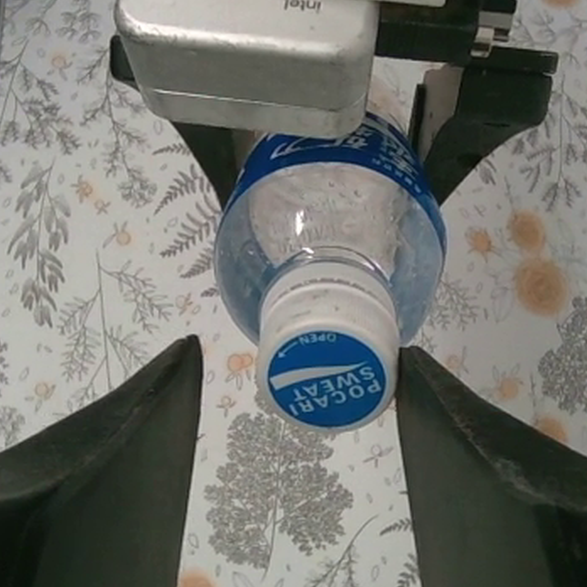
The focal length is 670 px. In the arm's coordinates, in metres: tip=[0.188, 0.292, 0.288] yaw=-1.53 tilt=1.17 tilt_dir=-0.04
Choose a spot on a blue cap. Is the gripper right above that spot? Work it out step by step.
Blue cap: pixel (331, 365)
Spot straight below the gripper: (297, 359)
Offset right in the picture ≈ 0.004 m
Offset up in the picture ≈ -0.004 m
Picture right, in the arm's axes = (cos(yaw), sin(yaw)) = (cos(-1.53), sin(-1.53)) = (0.041, -0.999)
Picture up, in the arm's axes = (-sin(yaw), cos(yaw)) = (0.999, 0.041)
Move = offset right * picture right + offset up * picture up = 0.004 * (0.041, -0.999) + (-0.004) * (0.999, 0.041) = (-0.004, -0.004) m
New position = tip + move = (0.188, 0.292) + (-0.004, -0.004) = (0.184, 0.288) m
Distance to move = sqrt((-0.004)^2 + (-0.004)^2) = 0.006 m
Lined up (within 0.02 m)? 0.006 < 0.02, so yes
